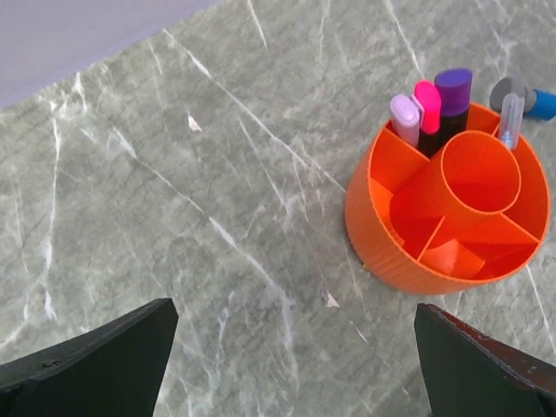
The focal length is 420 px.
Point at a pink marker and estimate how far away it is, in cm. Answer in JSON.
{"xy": [426, 94], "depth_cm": 28.9}
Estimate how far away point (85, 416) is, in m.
0.091
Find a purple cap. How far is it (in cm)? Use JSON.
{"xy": [453, 83], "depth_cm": 29.4}
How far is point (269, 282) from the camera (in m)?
0.362
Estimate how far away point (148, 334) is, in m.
0.125
